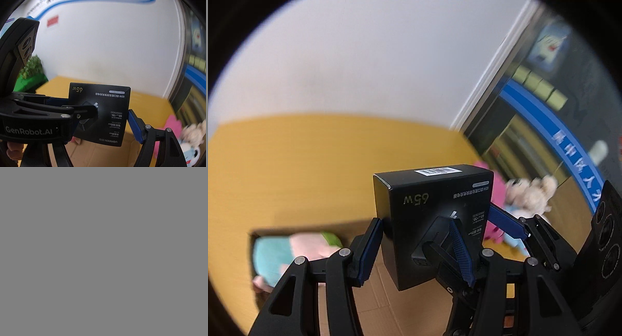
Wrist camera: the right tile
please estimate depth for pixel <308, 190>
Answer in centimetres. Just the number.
33.8
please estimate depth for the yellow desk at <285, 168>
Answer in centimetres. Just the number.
33.7
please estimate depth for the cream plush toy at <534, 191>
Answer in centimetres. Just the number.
43.2
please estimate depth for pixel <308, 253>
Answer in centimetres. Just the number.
18.3
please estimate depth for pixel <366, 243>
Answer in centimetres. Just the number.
8.2
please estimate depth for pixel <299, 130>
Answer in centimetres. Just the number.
43.8
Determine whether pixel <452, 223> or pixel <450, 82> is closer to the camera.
pixel <452, 223>
